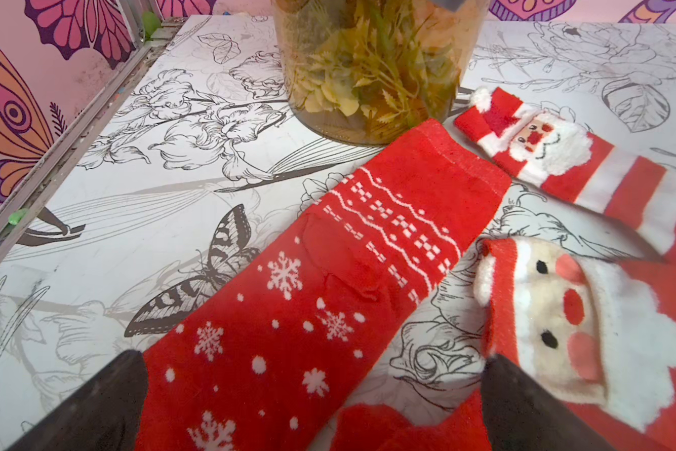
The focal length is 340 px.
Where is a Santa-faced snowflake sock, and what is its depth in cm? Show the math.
Pixel: (254, 371)
Endpoints: (243, 271), (367, 371)
Span in the image = sqrt((367 - 243)^2 + (371 - 271)^2) = 159 px
Real span: about 7.8 cm
Distance = focal length * real span / span in the image = 340 * 7.8 / 159 = 16.7 cm
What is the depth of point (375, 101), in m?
0.232
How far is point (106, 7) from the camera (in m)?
0.404
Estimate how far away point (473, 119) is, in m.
0.242
